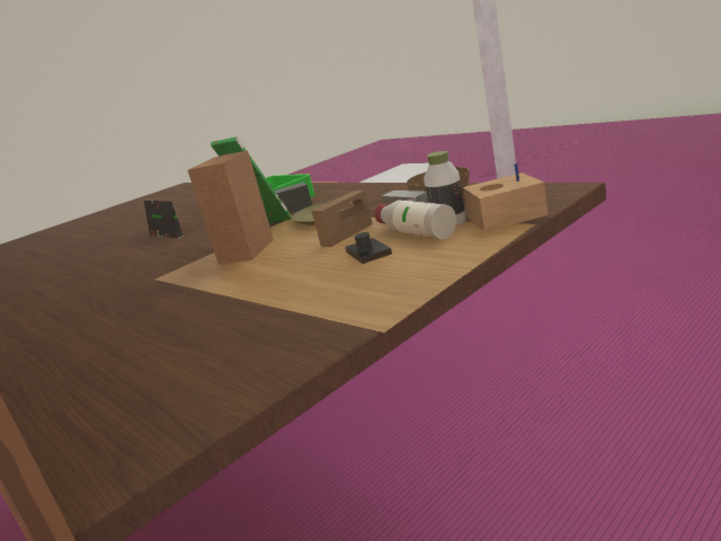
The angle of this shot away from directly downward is 70 degrees.
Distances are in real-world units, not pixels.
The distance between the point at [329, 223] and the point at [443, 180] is 184 mm.
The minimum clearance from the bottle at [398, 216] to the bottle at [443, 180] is 6 mm.
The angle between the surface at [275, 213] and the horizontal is 53 degrees.
